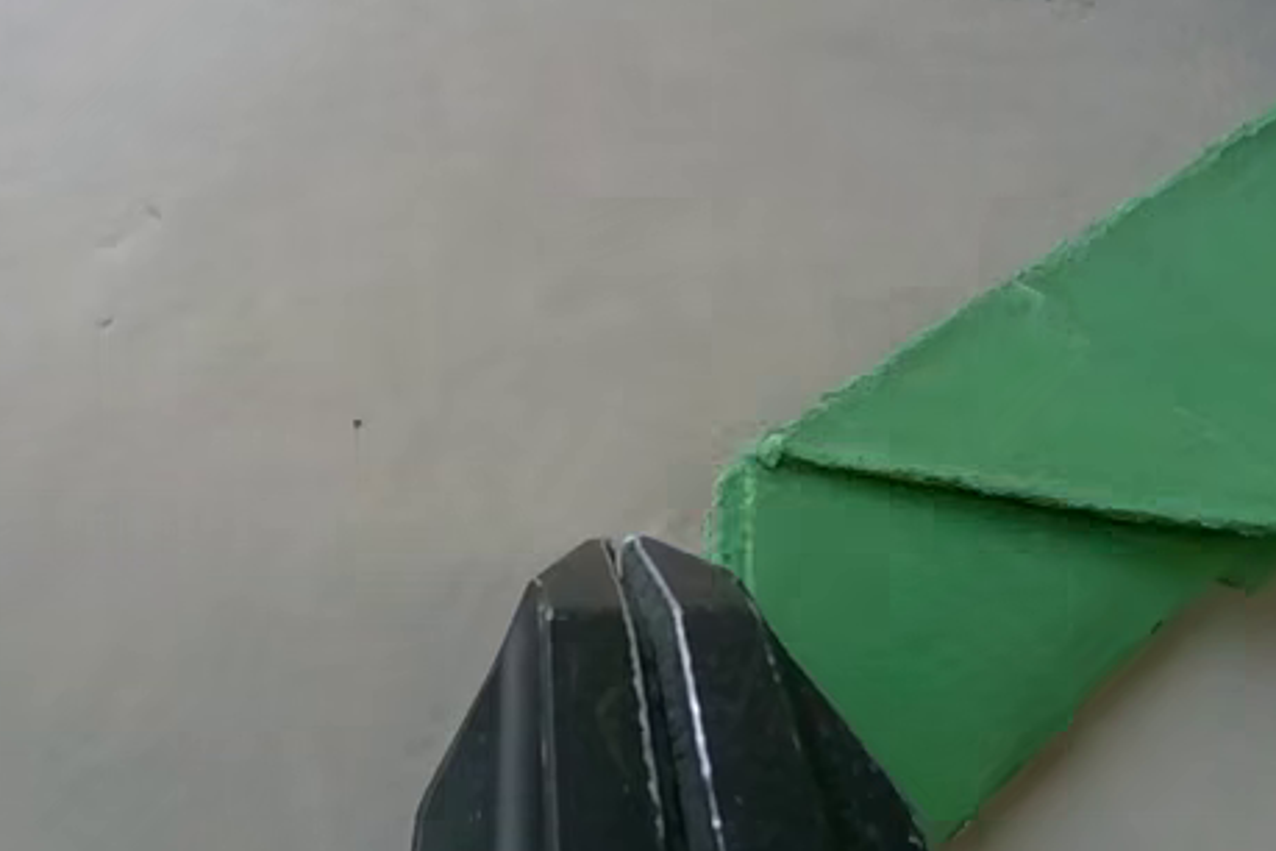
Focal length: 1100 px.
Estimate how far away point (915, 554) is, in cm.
10.5
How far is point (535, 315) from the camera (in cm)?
11.8
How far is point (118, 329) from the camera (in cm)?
11.6
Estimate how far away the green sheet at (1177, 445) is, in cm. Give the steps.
True size: about 4.0 cm
Edge pixels: (1043, 266), (1271, 571)
Size in pixels = sqrt((1271 - 1043)^2 + (571 - 266)^2) = 381 px
Depth = focal length * true size / size in pixels = 1100 * 4.0 / 381 = 11.5 cm
